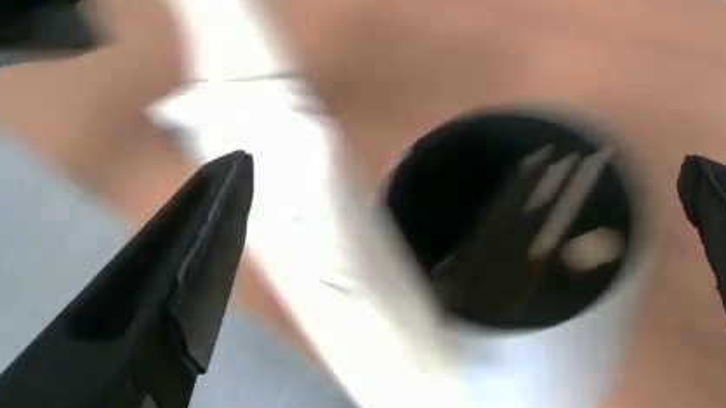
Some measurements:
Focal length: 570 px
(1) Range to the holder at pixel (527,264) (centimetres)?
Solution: 27.1 centimetres.
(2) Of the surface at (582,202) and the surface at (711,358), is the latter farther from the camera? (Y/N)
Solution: Y.
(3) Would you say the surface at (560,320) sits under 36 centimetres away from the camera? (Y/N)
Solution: Y.
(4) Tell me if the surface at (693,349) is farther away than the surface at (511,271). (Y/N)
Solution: Y.
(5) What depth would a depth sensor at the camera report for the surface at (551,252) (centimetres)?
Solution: 27.0 centimetres.
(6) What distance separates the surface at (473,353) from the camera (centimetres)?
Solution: 27.9 centimetres.
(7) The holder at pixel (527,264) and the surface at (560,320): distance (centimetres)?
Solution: 3.1 centimetres.
